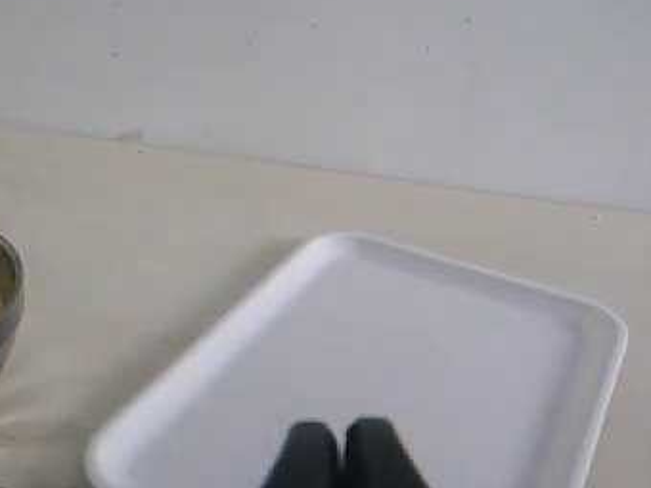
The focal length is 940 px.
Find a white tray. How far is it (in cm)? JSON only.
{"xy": [491, 370], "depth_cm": 49.1}
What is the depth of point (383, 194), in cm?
67.7
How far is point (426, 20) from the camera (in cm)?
63.8
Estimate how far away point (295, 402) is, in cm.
44.9
